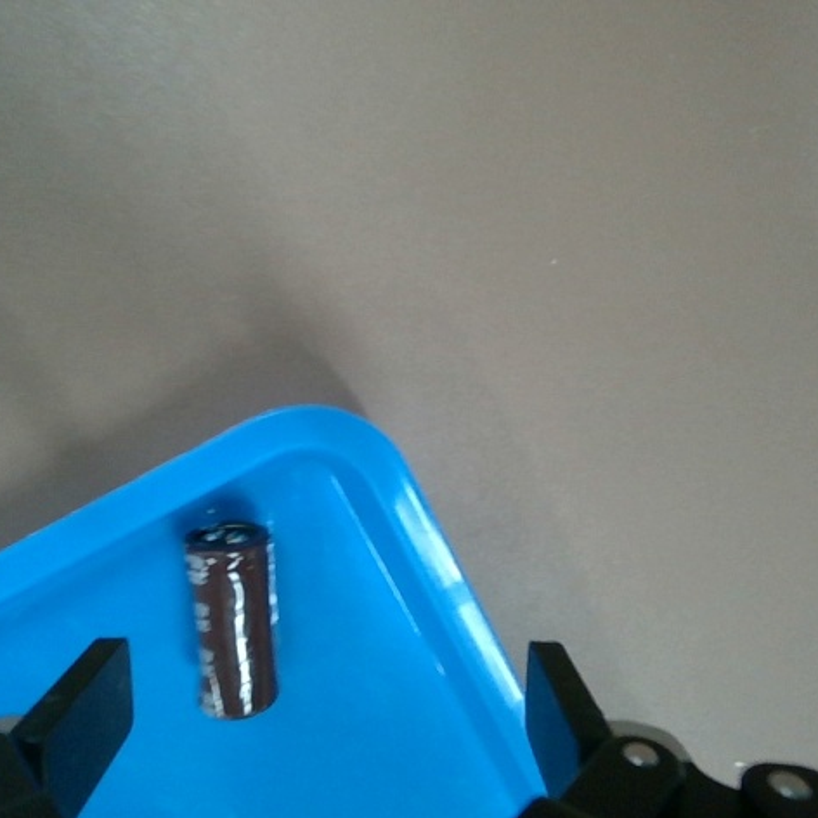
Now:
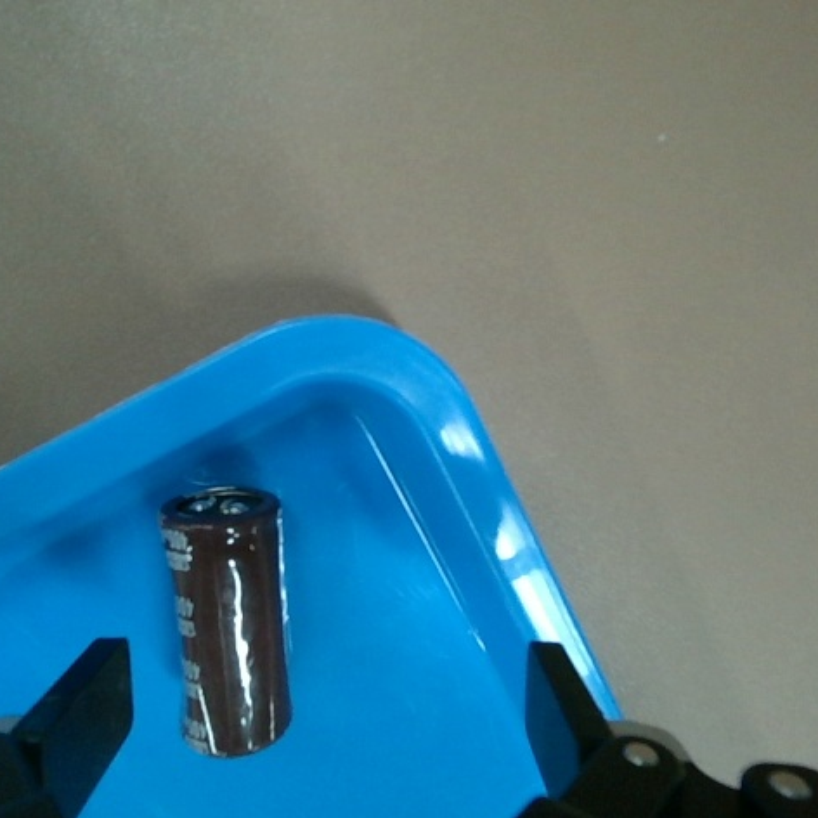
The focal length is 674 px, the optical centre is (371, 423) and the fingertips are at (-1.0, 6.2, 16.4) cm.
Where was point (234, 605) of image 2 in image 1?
[235, 609]
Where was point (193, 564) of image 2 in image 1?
[207, 579]
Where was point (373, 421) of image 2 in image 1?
[341, 479]
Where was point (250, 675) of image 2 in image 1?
[249, 659]
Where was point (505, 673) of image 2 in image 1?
[443, 664]
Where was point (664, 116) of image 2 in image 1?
[556, 246]
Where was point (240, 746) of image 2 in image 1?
[239, 711]
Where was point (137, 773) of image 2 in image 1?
[162, 734]
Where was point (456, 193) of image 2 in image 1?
[400, 305]
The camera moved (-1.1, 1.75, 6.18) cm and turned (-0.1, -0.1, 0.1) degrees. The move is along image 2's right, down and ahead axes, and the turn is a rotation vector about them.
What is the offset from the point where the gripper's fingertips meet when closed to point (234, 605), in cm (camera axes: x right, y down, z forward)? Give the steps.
Match in image 1: (235, 609)
Lens distortion: small
Without the rotation = (235, 609) rotated by (0.1, 0.1, -0.1) degrees = (237, 608)
Disparity in x = 237 - 234 = 3 px, too small to triangulate
Depth by eye ≈ 15.6 cm
Right of the camera = (x - centre x) × depth / focal length = (234 - 371) × 15.6 / 674 = -3.2 cm
Down from the camera = (y - centre y) × depth / focal length = (605 - 423) × 15.6 / 674 = 4.2 cm
Offset = (right, down, depth) - fingertips = (-3.2, 4.2, 15.6) - (-1.0, 6.2, 16.4) = (-2.2, -2.0, -0.8) cm
Between the fingers? no
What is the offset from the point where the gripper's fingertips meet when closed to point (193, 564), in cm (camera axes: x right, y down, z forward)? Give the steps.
Match in image 1: (207, 579)
Lens distortion: small
Without the rotation = (207, 579) rotated by (0.1, 0.1, -0.1) degrees = (209, 578)
Disparity in x = 209 - 193 = 16 px
Pixels from centre = 209 - 371 = -162 px
Depth = (focal length × move right - pixels from centre × move ahead) / disparity = (674 × (-1.1) - (-162) × 6.18) / 16 = (-741.4 - (-1001.16)) / 16 = 259.76 / 16 = 16.2 cm
Right of the camera = (x - centre x) × depth / focal length = (193 - 371) × 16.2 / 674 = -4.3 cm
Down from the camera = (y - centre y) × depth / focal length = (564 - 423) × 16.2 / 674 = 3.4 cm
Offset = (right, down, depth) - fingertips = (-4.3, 3.4, 16.2) - (-1.0, 6.2, 16.4) = (-3.3, -2.8, -0.2) cm
Between the fingers? no
